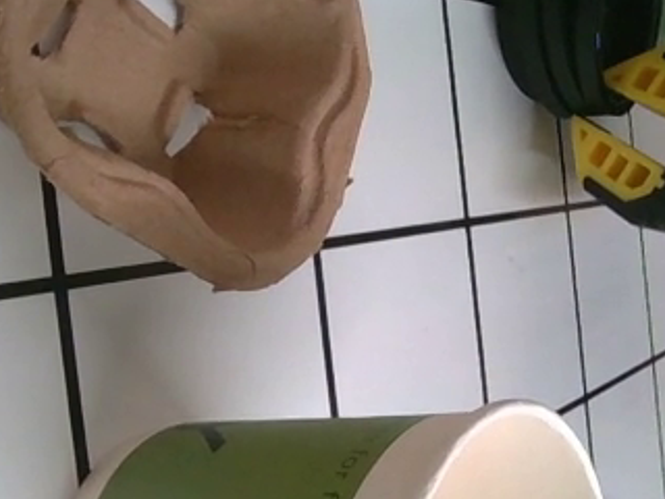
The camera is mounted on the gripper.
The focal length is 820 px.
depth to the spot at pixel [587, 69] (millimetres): 365
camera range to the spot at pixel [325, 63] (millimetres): 233
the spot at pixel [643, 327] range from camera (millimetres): 505
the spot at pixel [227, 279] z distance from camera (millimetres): 191
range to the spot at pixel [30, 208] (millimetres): 200
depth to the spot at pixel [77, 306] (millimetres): 209
